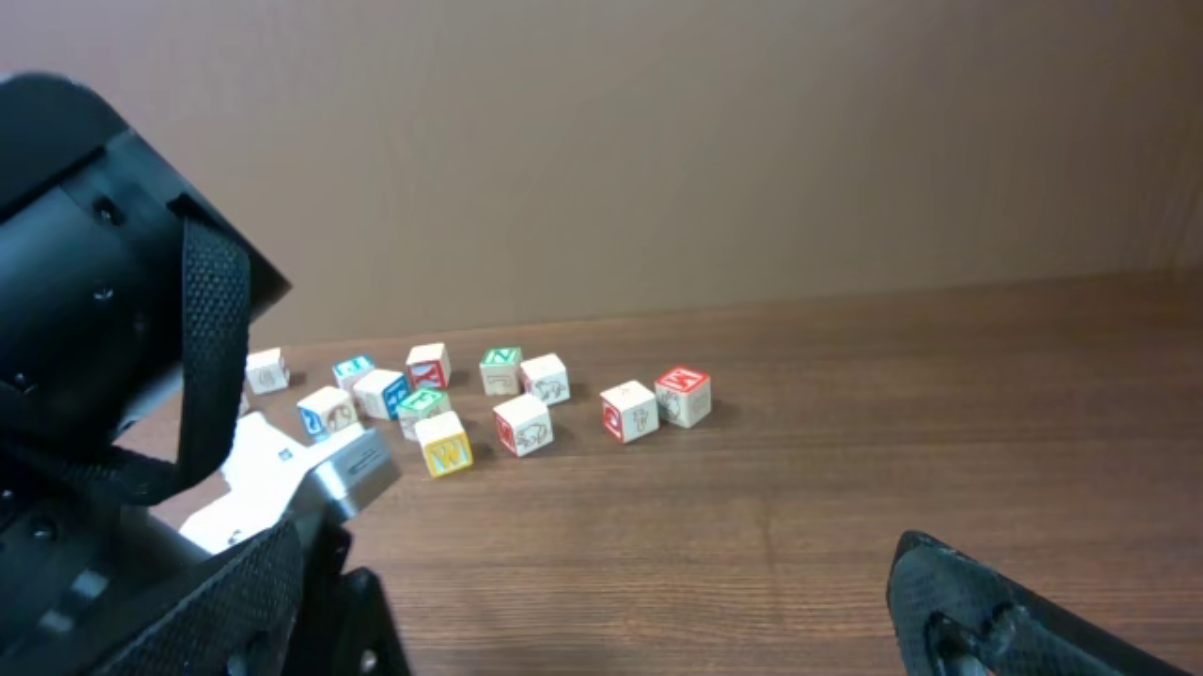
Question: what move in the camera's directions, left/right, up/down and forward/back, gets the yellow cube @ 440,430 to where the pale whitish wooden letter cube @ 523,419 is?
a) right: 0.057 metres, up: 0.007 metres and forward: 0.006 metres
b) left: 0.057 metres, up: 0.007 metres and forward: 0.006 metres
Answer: a

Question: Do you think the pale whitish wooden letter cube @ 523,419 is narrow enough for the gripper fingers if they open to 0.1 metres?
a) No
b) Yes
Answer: b

